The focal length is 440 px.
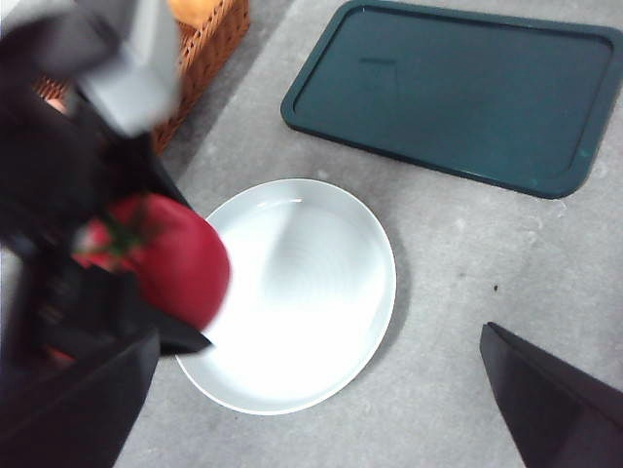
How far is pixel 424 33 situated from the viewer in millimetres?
418

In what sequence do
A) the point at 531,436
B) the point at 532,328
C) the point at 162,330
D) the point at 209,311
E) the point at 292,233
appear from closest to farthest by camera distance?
the point at 531,436 < the point at 162,330 < the point at 209,311 < the point at 532,328 < the point at 292,233

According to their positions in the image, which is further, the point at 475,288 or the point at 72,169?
the point at 475,288

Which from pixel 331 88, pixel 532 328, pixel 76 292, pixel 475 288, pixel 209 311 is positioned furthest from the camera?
pixel 331 88

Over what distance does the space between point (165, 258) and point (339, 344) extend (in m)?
0.158

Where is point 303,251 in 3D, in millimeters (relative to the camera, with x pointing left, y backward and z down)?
(13, -357, 15)

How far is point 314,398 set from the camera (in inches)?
11.64

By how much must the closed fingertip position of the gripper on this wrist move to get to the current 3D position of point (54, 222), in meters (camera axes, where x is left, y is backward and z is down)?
(0.098, -0.039, -0.033)

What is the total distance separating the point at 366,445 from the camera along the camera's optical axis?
290 millimetres

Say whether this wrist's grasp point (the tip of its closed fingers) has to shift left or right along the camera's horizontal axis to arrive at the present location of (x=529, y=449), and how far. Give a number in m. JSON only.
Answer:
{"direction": "right", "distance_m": 0.047}

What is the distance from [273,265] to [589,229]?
233 mm

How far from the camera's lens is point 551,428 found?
0.091 m

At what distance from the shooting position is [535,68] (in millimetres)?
368

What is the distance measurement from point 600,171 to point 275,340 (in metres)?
0.269

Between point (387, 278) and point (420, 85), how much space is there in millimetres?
185

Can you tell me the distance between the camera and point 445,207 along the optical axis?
0.344 meters

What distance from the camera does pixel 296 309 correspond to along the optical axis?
33.8cm

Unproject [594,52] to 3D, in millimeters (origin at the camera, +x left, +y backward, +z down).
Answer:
(-224, -358, -147)

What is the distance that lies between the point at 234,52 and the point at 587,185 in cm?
37.3

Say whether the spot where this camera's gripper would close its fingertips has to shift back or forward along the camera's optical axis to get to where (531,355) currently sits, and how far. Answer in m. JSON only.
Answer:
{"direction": "back", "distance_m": 0.024}

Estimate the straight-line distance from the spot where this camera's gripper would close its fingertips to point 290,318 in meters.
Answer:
0.217

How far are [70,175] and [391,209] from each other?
0.244 meters

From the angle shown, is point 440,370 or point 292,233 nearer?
point 440,370

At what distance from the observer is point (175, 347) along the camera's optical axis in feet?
0.675

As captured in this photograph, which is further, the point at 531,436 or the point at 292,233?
the point at 292,233

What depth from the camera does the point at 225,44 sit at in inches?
18.45

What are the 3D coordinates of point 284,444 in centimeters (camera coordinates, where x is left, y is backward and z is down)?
(2.4, -30.5, 14.6)
